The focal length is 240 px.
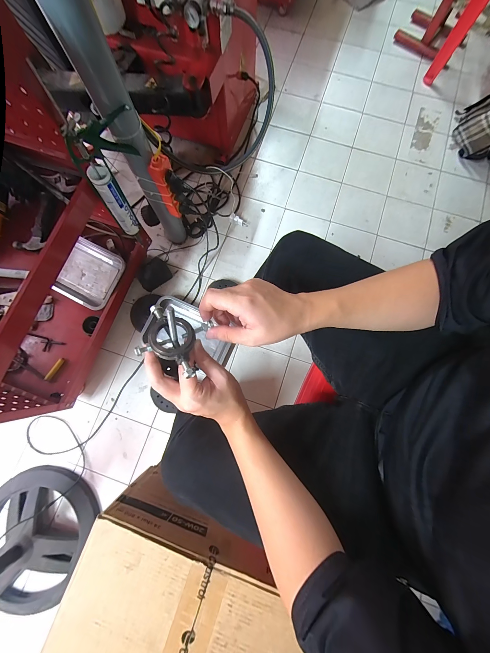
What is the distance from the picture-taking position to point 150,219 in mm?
893

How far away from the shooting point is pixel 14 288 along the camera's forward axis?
0.572 metres

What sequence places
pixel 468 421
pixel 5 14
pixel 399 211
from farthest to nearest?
pixel 399 211 → pixel 5 14 → pixel 468 421

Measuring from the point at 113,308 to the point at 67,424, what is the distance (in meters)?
0.461

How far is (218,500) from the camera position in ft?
1.125

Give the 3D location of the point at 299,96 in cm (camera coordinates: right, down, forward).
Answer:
(27.5, -115.9, 117.7)

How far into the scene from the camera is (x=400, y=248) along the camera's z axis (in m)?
1.006

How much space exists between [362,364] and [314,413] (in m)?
0.108

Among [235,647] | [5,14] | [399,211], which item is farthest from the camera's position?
[399,211]

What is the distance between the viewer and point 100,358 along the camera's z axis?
2.969 feet

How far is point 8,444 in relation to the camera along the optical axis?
3.547ft

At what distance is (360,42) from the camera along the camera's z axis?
50.24 inches

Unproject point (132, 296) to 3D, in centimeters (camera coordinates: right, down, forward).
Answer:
(-46.0, -12.4, 95.7)

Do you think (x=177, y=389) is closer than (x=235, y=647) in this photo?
Yes

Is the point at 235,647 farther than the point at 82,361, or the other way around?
the point at 82,361

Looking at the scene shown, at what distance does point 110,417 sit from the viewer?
87.0 cm

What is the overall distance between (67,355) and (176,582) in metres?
0.781

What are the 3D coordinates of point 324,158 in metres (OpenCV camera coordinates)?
(0.371, -0.789, 1.093)

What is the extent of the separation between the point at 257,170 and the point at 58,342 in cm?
109.3

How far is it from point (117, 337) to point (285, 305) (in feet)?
2.833

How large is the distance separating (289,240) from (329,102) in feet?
4.098

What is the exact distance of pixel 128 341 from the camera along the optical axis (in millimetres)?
921

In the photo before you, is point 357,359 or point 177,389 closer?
point 177,389
